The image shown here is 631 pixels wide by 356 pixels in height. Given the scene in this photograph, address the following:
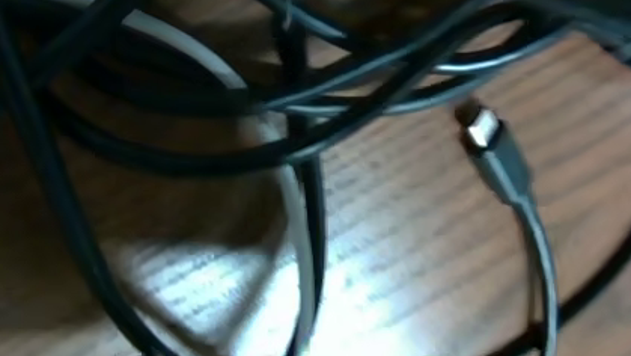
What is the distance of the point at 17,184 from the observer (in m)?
0.089

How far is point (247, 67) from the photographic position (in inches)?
4.00

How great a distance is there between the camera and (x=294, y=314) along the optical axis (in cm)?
12.3

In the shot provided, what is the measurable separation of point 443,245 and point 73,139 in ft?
0.316

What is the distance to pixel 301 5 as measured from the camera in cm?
10.0

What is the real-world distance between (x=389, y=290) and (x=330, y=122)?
0.055 metres

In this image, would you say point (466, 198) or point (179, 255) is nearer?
point (179, 255)

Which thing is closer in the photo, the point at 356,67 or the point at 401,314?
the point at 356,67

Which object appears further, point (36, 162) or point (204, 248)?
point (204, 248)

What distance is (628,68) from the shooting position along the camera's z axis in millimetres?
145

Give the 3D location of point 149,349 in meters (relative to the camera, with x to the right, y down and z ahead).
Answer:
(-0.038, 0.039, 0.107)

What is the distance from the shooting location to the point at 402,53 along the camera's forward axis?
4.11 inches

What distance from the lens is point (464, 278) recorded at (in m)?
0.143

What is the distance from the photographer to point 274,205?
112 millimetres

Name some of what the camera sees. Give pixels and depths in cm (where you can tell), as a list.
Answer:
- small plug (490, 139): 12.8 cm
- white cable (304, 281)

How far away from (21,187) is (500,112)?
113 millimetres

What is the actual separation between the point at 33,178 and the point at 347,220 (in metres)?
0.069

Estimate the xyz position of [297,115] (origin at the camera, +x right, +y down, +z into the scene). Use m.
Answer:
(-0.004, -0.013, 0.102)
